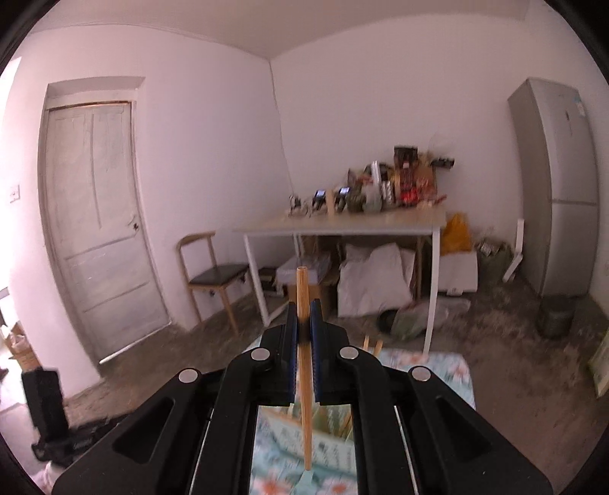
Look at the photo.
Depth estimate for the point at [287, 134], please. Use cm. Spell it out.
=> two hundred fifty-four centimetres
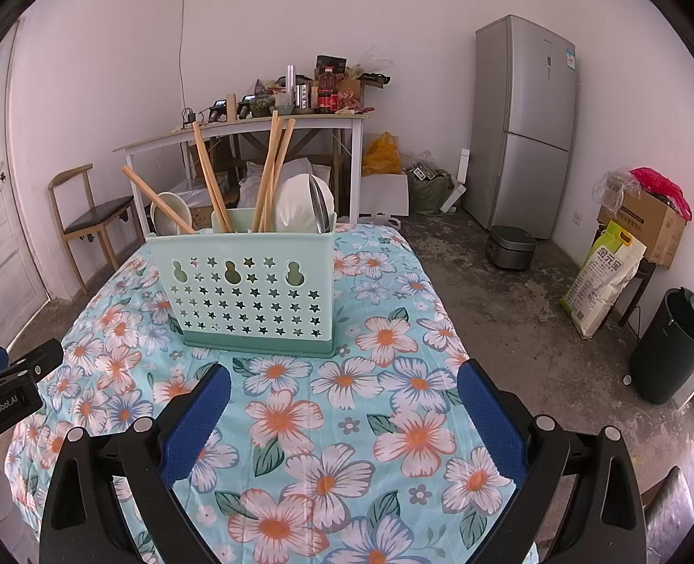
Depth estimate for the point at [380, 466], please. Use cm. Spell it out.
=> nineteen centimetres
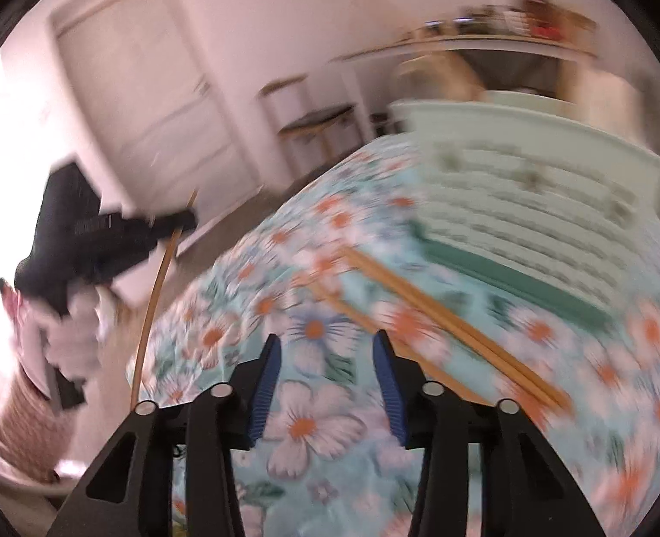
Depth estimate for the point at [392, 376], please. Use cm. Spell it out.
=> eight centimetres
